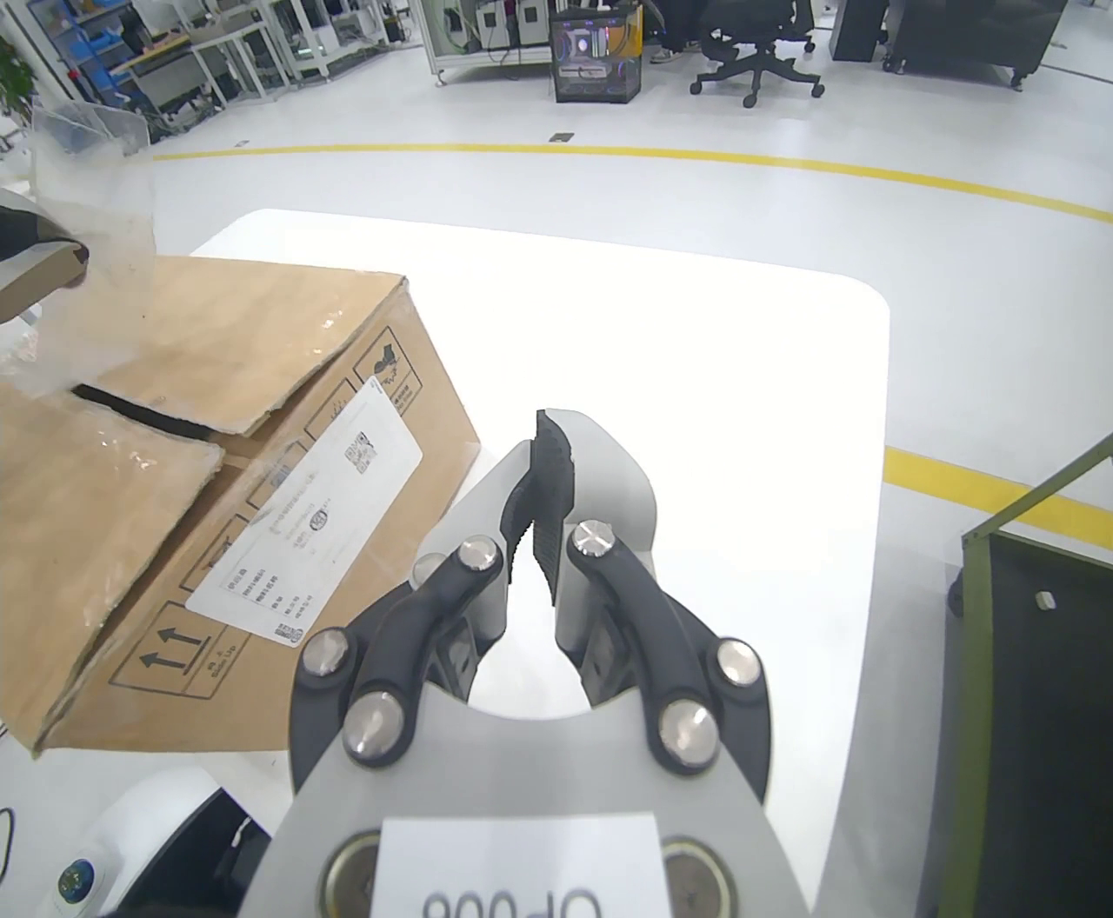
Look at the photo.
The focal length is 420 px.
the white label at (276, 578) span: 12.5 cm
